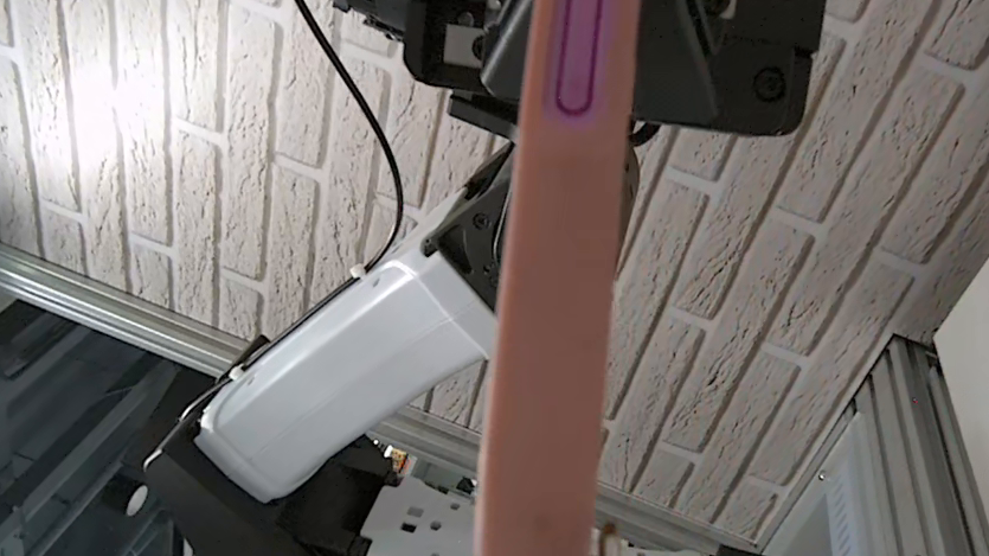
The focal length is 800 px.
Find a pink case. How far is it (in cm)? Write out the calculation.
Location: (562, 229)
Opposite edges: (525, 83), (632, 95)
Size in the image = √((632 - 525)² + (95 - 83)²) = 108 px
Real size ≈ 1.1 cm
Depth = focal length × real size / size in the image = 800 × 1.1 / 108 = 8.1 cm
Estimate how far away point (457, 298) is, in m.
0.326
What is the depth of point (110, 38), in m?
0.670
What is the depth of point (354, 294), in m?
0.347
